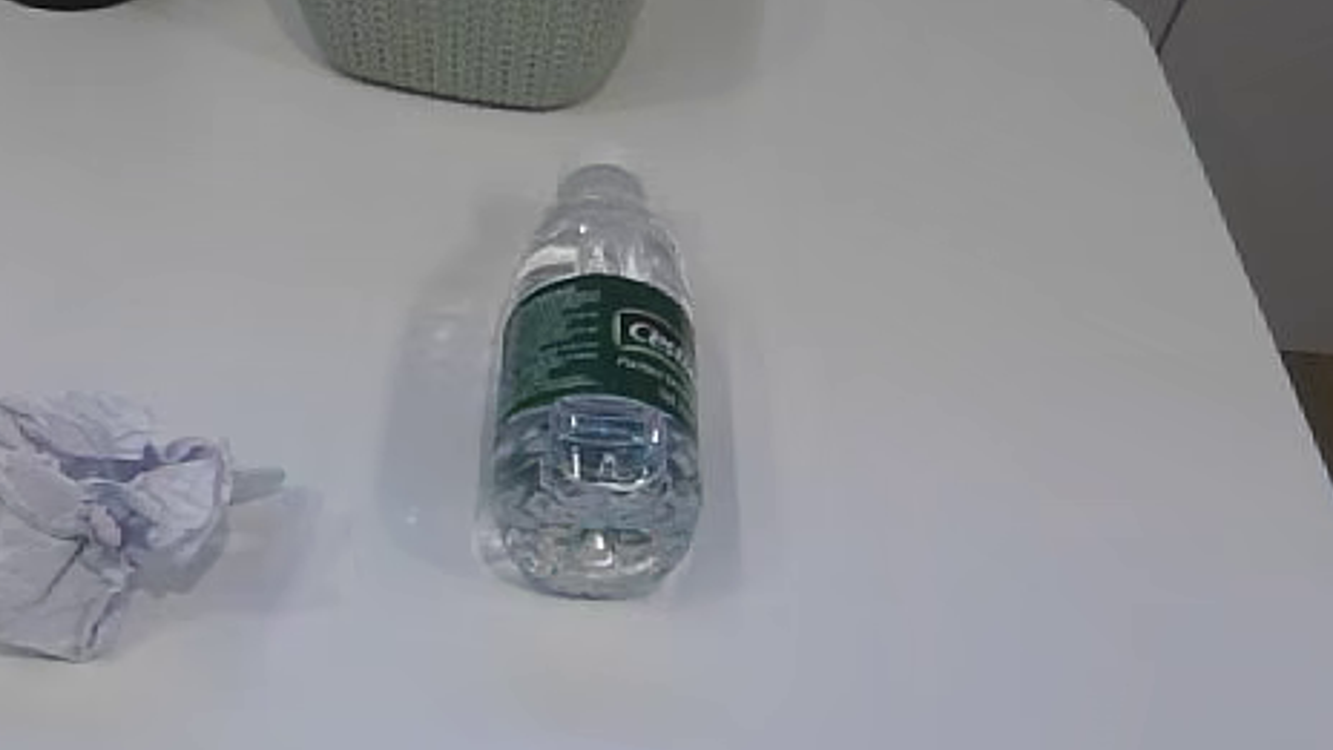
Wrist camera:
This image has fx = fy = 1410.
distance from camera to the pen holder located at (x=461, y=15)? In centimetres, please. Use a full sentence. The estimated depth of the pen holder located at (x=461, y=15) from the camera is 54.0 centimetres.
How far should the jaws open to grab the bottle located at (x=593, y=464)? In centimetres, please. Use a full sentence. For the bottle located at (x=593, y=464), the width is 5.7 centimetres.
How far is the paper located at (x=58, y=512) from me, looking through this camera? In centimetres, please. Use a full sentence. The estimated depth of the paper located at (x=58, y=512) from the camera is 36.6 centimetres.
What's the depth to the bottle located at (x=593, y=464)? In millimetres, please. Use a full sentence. The distance from the camera to the bottle located at (x=593, y=464) is 387 millimetres.
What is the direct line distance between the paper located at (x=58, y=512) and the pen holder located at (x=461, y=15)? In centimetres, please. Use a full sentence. The pen holder located at (x=461, y=15) lies at a distance from the paper located at (x=58, y=512) of about 28.1 centimetres.
